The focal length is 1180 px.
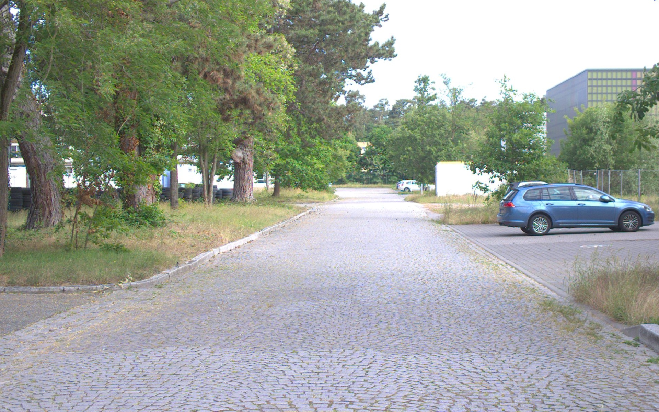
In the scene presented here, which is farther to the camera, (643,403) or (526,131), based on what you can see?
(526,131)

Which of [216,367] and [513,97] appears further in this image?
[513,97]

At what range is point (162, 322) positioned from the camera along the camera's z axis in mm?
13236

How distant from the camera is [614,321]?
13.6m

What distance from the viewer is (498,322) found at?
13.1 meters

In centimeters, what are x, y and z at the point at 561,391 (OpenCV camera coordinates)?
(176, 141, 884)

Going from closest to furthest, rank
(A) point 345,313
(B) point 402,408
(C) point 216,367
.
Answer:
(B) point 402,408 → (C) point 216,367 → (A) point 345,313

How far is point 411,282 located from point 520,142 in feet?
90.3

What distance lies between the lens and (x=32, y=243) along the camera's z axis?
23979 millimetres

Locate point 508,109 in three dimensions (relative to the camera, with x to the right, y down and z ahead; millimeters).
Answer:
(7137, -3628, 46303)

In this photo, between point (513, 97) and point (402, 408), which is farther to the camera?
point (513, 97)

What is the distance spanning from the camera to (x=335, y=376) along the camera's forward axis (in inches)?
364

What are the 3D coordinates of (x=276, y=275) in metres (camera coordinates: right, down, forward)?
(-0.85, 1.22, 19.77)

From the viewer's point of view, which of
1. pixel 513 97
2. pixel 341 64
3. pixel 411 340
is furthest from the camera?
pixel 341 64

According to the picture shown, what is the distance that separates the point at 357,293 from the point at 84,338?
4.89m

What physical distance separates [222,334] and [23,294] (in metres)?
5.41

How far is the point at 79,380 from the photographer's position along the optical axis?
9.24 meters

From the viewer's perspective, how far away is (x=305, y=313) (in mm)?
13795

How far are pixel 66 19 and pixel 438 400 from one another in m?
10.0

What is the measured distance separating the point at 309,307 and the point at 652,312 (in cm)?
413

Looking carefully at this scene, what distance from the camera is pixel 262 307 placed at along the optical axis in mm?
14663

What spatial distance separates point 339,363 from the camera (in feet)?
32.3

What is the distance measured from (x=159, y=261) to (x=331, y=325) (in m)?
8.09
